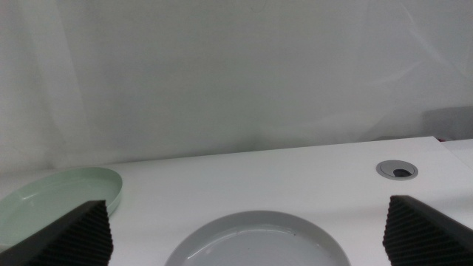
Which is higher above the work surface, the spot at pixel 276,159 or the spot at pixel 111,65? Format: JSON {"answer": "spot at pixel 111,65"}
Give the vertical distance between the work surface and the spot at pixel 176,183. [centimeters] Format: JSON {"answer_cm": 0.0}
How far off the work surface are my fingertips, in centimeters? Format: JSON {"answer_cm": 18.7}
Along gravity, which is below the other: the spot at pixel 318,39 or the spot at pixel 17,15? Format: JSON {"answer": "spot at pixel 318,39"}
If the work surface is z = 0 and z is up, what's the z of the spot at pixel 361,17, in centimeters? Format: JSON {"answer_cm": 21.1}
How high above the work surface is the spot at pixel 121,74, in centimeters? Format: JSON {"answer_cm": 16.2}
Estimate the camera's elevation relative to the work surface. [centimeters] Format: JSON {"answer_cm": 26.2}
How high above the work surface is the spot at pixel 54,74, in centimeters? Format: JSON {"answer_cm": 17.3}
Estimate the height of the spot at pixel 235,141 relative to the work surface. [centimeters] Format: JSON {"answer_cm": 1.5}
